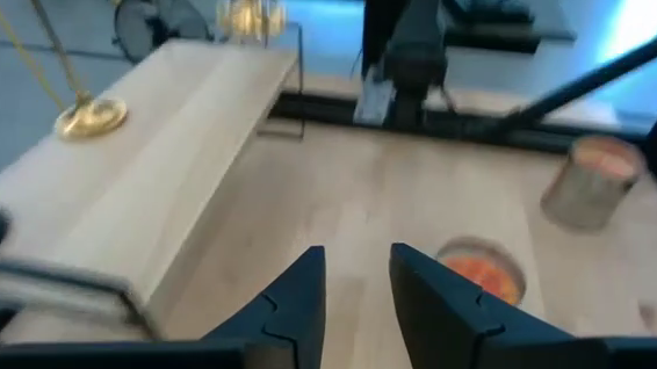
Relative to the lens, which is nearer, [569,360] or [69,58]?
[569,360]

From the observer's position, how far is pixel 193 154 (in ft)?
1.13

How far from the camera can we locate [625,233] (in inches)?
18.51

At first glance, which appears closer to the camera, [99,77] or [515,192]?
[515,192]

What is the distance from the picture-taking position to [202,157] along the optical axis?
0.34m

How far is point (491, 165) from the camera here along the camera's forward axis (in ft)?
1.86

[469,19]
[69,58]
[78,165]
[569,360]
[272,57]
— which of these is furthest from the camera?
[69,58]

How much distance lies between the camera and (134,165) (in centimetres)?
33.3

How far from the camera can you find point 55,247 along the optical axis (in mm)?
262

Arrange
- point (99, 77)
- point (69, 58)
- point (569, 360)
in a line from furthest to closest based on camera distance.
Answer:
point (69, 58) → point (99, 77) → point (569, 360)

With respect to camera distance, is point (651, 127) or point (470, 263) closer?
point (470, 263)

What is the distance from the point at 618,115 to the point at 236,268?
0.67 m

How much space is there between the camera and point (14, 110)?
2.26 m

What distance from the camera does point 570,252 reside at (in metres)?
0.45

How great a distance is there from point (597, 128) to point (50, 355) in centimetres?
74.5

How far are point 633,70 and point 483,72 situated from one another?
360 millimetres

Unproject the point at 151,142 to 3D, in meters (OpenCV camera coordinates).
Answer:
(-0.171, -0.041, 0.359)

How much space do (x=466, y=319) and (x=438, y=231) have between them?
425 mm

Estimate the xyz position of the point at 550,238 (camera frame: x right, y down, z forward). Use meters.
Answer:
(0.274, 0.067, 0.465)

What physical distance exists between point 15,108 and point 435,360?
2994 millimetres

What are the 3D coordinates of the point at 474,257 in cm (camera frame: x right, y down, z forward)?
(13.7, 6.8, 35.5)

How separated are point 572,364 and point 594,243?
518 mm

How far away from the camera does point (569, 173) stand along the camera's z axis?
45.8 centimetres
